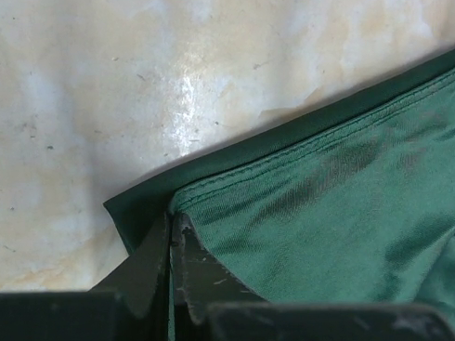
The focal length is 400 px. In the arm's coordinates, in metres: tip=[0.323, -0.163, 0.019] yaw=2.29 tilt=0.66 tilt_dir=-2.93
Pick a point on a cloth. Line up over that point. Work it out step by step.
Cloth: pixel (381, 203)
Spot straight below the gripper: (168, 219)
Error right in the picture ≈ 0.105 m
Error up in the picture ≈ -0.008 m (measured in the arm's xy plane; from this camera angle, the point appears above the landing spot)
Picture right, in the arm's axes = (cos(yaw), sin(yaw)) = (cos(2.29), sin(2.29)) = (-0.659, 0.752)
Picture up, in the arm's axes = (-sin(yaw), cos(yaw)) = (-0.752, -0.659)
Move = error right × picture right + error up × picture up = 0.105 × (-0.659, 0.752) + (-0.008) × (-0.752, -0.659) = (-0.063, 0.084) m
Goal = tip + move = (0.323, -0.163) + (-0.063, 0.084) = (0.260, -0.079) m
Length of the move = √((-0.063)² + 0.084²) = 0.105 m
Lined up to begin with (within 0.02 m)? 0.105 ≥ 0.02, so no
